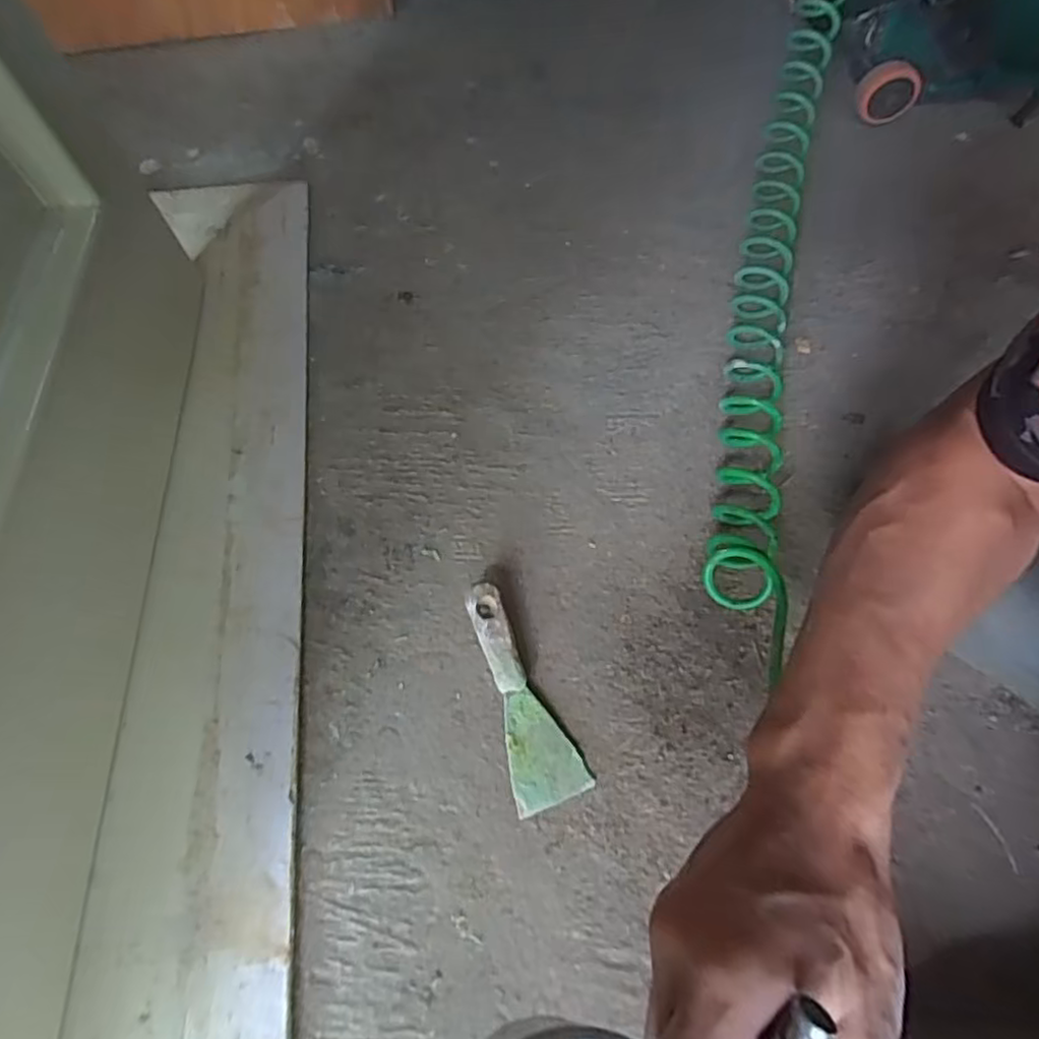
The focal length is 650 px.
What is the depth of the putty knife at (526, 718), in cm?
49.1
